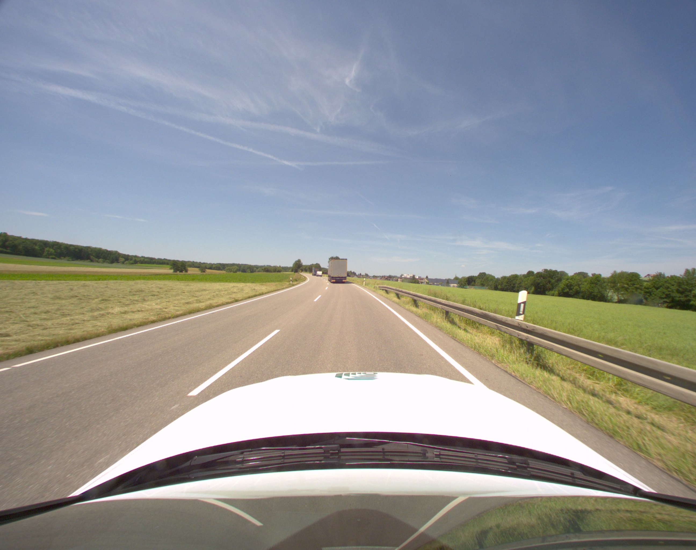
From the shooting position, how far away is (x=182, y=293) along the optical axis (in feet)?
94.4

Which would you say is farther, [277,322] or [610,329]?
[610,329]

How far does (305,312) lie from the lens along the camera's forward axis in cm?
1079

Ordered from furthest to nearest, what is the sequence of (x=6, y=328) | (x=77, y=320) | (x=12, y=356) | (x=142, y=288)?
(x=142, y=288), (x=77, y=320), (x=6, y=328), (x=12, y=356)

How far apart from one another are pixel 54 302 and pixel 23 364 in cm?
2075

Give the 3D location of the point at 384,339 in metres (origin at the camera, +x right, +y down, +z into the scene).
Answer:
(0.75, 1.52, 6.10)

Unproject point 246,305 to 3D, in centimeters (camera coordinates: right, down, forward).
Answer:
(-543, 163, 1334)

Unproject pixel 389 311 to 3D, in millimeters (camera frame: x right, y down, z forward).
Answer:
(1491, 1532, 10509)

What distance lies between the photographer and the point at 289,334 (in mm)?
6674

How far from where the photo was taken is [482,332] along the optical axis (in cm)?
881

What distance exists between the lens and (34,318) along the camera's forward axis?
12.7m

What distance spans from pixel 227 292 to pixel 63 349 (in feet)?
83.3

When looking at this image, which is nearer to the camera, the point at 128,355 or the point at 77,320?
the point at 128,355

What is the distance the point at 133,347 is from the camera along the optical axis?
5850 millimetres

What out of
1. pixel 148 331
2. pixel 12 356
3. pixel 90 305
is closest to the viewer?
pixel 12 356

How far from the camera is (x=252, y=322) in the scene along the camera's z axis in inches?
336

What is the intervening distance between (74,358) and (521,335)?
8396 millimetres

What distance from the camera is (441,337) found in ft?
20.1

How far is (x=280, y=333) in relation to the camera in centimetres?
694

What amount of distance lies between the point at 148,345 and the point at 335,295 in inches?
522

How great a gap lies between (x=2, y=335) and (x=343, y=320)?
1285 centimetres

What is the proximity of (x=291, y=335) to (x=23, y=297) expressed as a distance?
2692 cm

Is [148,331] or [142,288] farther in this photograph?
[142,288]
